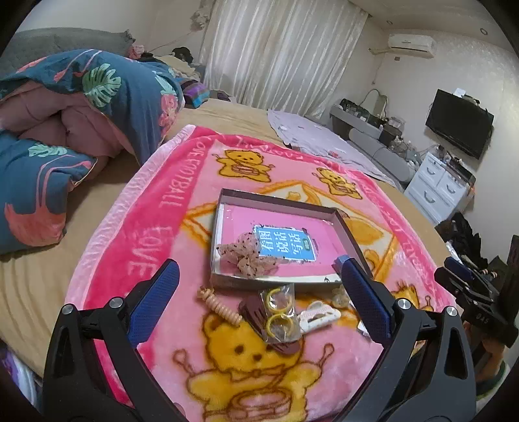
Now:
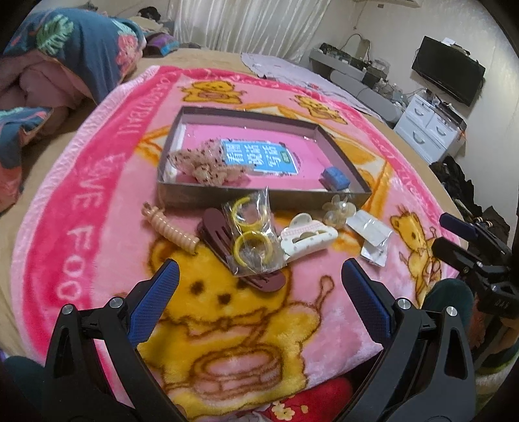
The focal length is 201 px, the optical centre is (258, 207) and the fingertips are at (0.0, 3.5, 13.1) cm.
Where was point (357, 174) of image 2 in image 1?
[363, 259]
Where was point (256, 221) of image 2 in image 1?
[283, 307]
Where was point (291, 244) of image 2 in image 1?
[306, 324]
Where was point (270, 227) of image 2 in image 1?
[293, 312]
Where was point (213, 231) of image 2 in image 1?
[252, 312]
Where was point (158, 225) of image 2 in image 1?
[211, 304]
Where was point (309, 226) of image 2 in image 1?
[320, 309]
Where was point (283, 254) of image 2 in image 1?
[300, 329]
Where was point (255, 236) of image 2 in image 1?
[282, 318]
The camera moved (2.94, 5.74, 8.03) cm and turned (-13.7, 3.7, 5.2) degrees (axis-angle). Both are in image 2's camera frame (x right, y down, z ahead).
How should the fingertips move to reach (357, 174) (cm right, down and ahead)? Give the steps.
Same point in image 1: (363, 259)
Lens distortion: too large to triangulate
Estimated depth ≈ 31.1 cm
Right of the camera ≈ 17.0 cm
Down from the camera ≈ -5.5 cm
Offset = (right, down, depth) − fingertips = (17.0, -5.5, 31.1) − (0.0, 3.5, 13.1) = (17.0, -9.0, 18.0) cm
If I closed now, would that point be between the fingertips? no
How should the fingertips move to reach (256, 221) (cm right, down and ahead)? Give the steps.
Same point in image 1: (283, 307)
Lens distortion: too large to triangulate
Estimated depth ≈ 19.3 cm
Right of the camera = (x − centre x) × depth ÷ focal length = (256 − 258) × 19.3 ÷ 201 = -0.2 cm
Down from the camera = (y − centre y) × depth ÷ focal length = (221 − 207) × 19.3 ÷ 201 = 1.3 cm
Offset = (right, down, depth) − fingertips = (-0.2, 1.3, 19.3) − (0.0, 3.5, 13.1) = (-0.2, -2.2, 6.2) cm
If I closed now, would that point be between the fingertips? no
